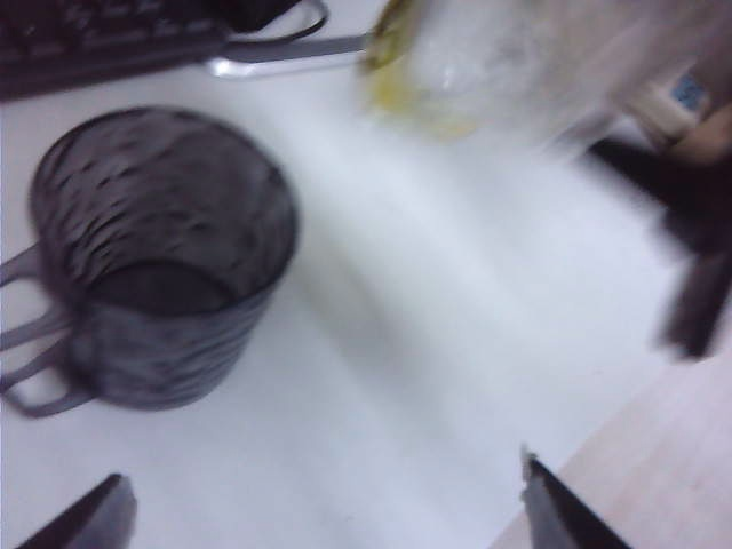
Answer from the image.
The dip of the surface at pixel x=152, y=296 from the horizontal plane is 2 degrees.
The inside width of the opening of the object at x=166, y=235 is 8 cm.
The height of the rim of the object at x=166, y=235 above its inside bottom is 9 cm.
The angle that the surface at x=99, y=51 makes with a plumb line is 50 degrees.
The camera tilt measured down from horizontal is 53 degrees.
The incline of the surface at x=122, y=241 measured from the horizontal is 86 degrees.
